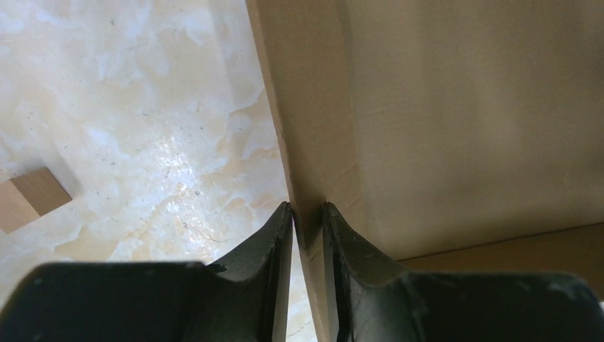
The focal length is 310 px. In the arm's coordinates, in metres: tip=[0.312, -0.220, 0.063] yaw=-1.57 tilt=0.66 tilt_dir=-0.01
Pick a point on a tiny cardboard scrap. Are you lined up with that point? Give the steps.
Tiny cardboard scrap: pixel (32, 192)
Spot straight below the gripper: (307, 211)
Error right in the image ≈ -0.154 m
Error up in the image ≈ 0.002 m
Image right, in the arm's axes = (cos(yaw), sin(yaw)) = (cos(-1.57), sin(-1.57)) = (0.001, -1.000)
Image up, in the arm's axes = (-sin(yaw), cos(yaw)) = (1.000, 0.001)
Move = error right * image right + error up * image up = -0.154 * (0.001, -1.000) + 0.002 * (1.000, 0.001) = (0.002, 0.154) m
Target = tip + move = (0.312, -0.220) + (0.002, 0.154) = (0.314, -0.066) m
Length of the move = sqrt(0.002^2 + 0.154^2) = 0.154 m
Lined up (within 0.02 m)? 0.154 >= 0.02, so no
